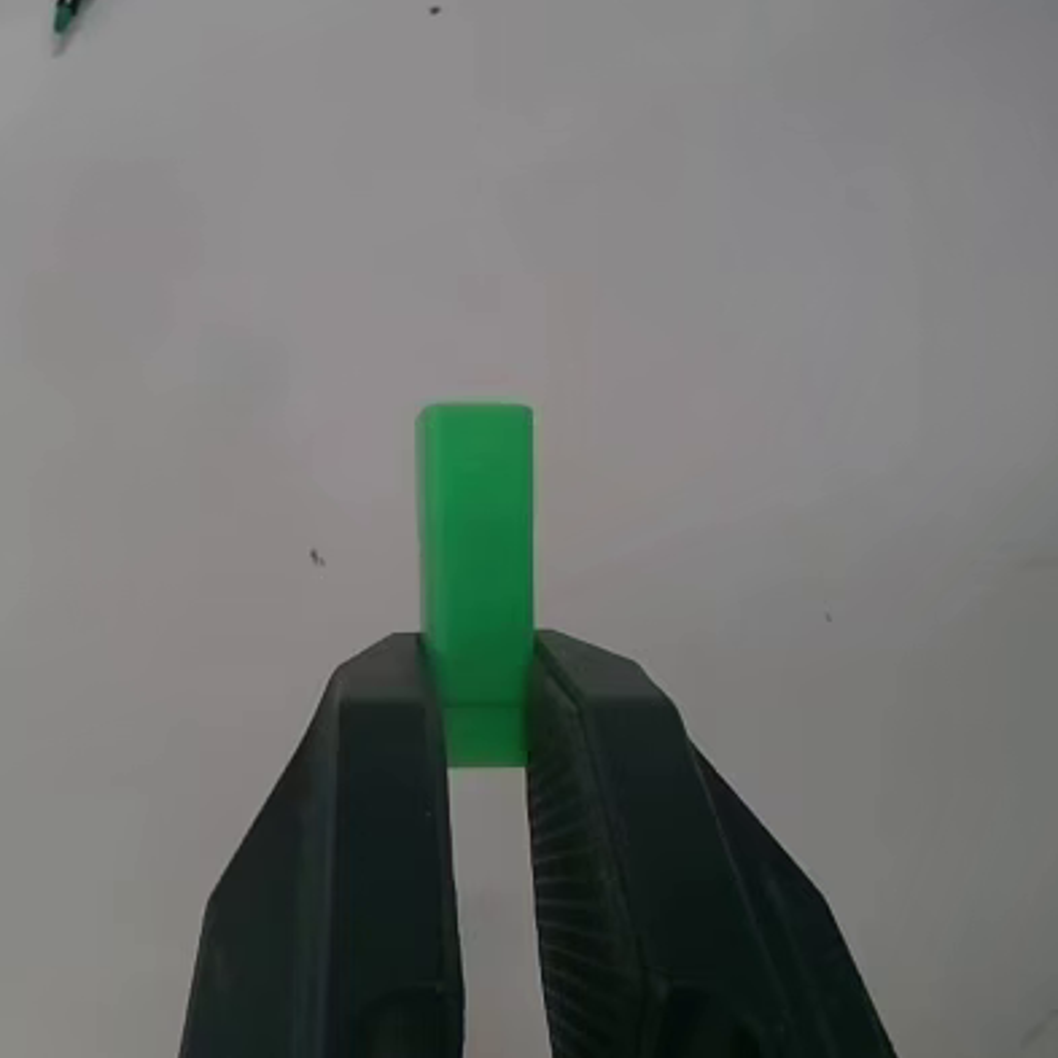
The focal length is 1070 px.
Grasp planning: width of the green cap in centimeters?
1.0 cm.
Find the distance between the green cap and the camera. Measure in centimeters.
9.4 cm.
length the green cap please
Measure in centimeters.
3.2 cm.
